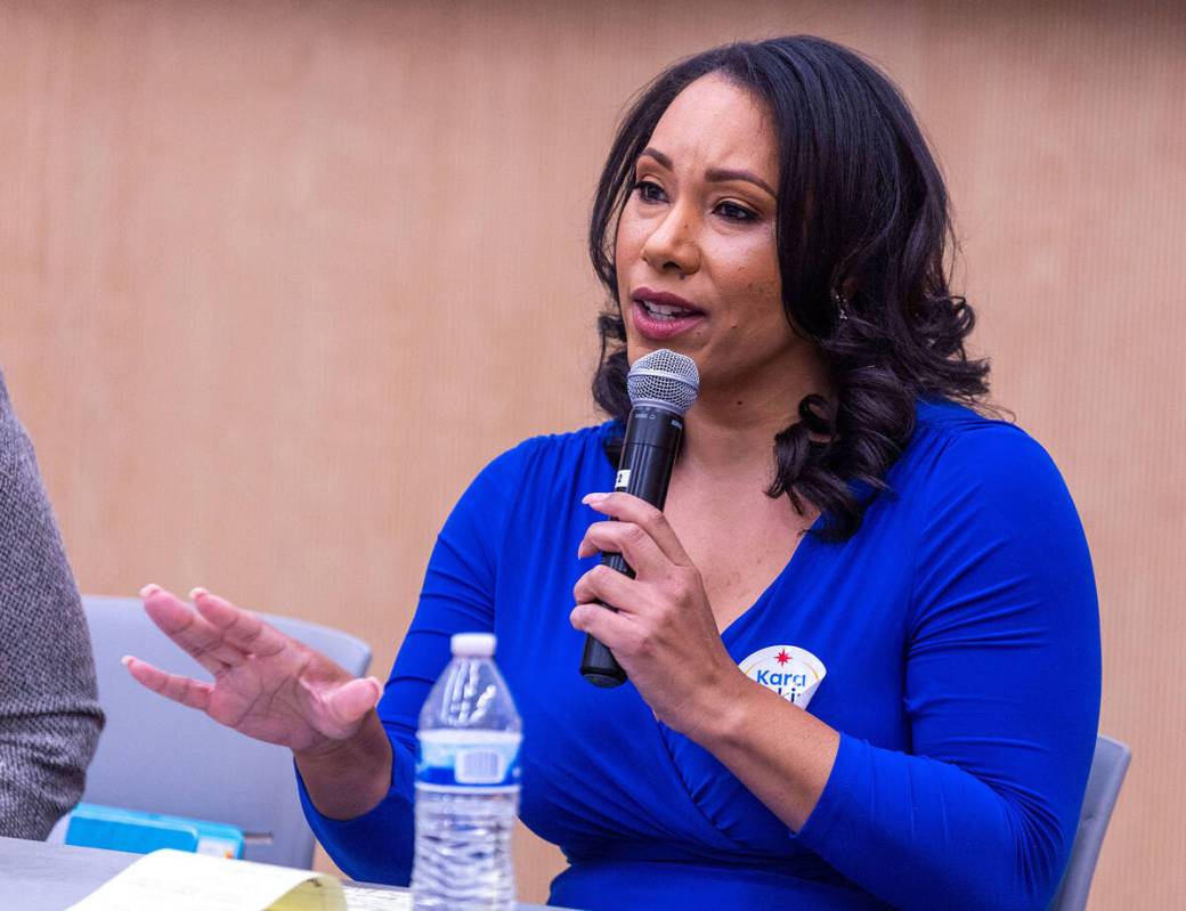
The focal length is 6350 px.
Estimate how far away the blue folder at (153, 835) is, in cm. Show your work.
Edges: (64, 822), (244, 846)
Actual size ~ 13.2 cm
Apparent size = sqrt((244 - 64)**2 + (846 - 822)**2) = 182 px
Distance = focal length * actual size / apparent size = 6350 * 13.2 / 182 = 460.5 cm
